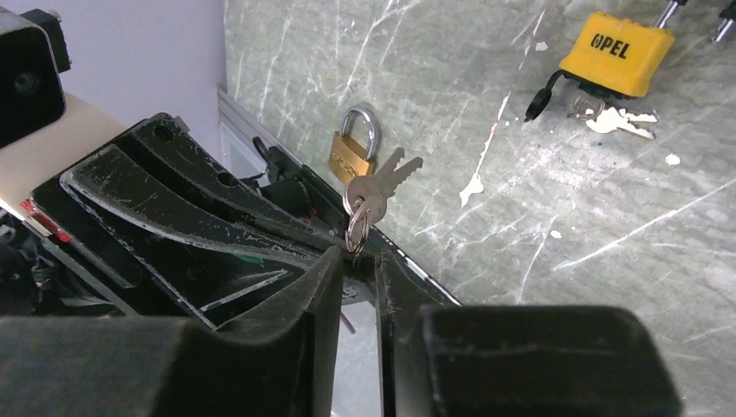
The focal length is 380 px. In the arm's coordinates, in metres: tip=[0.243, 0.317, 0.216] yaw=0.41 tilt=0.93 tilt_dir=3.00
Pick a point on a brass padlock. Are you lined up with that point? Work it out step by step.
Brass padlock: at (351, 162)
Spot straight below the gripper: (364, 251)
Gap right in the image ≈ -0.239 m
Gap up in the image ≈ -0.062 m, after correcting for the viewing angle (in raw pixels, the point is above the landing spot)
Image right, in the arm's axes = (cos(yaw), sin(yaw)) = (cos(0.41), sin(0.41)) = (0.917, 0.399)
Image up, in the arm's axes = (-sin(yaw), cos(yaw)) = (-0.399, 0.917)
Move = gap right · image right + gap up · image up = -0.239 · (0.917, 0.399) + (-0.062) · (-0.399, 0.917) = (-0.194, -0.152) m
New position = tip + move = (0.243, 0.317) + (-0.194, -0.152) = (0.049, 0.165) m
Length of the move = √((-0.194)² + (-0.152)²) = 0.246 m
Lined up (within 0.02 m)? 0.246 ≥ 0.02, so no
